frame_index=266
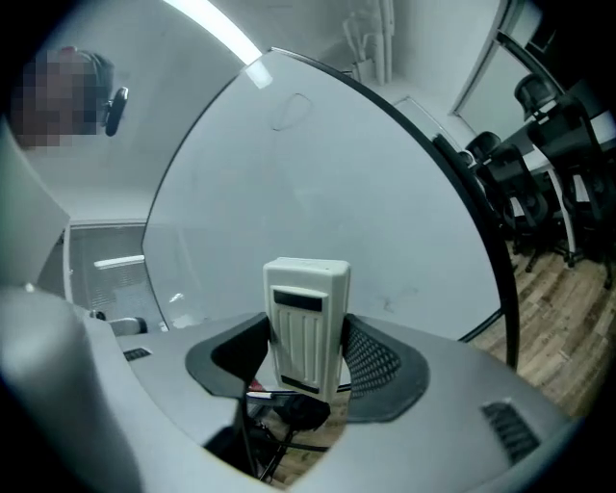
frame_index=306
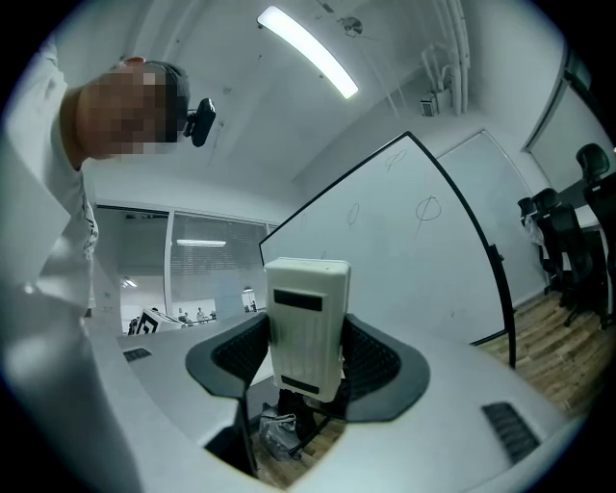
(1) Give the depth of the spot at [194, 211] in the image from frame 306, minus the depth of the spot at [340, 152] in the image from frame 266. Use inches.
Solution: 46.8 in
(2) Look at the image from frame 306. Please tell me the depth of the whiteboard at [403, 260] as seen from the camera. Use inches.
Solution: around 19.8 in
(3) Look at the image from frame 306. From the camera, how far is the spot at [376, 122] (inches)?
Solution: around 78.5 in
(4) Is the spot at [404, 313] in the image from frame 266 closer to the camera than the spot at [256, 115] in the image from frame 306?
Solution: yes
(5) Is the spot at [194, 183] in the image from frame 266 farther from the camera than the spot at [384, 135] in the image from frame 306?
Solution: no
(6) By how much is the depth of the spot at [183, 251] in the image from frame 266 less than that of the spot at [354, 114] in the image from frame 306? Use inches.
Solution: 64.4 in
